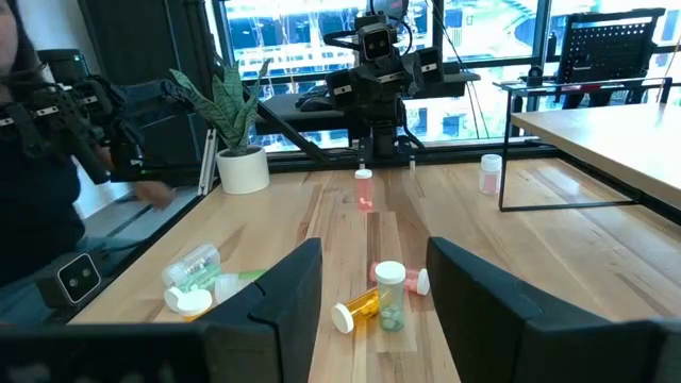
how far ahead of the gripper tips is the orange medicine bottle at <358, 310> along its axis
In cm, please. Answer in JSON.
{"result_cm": 17.1}
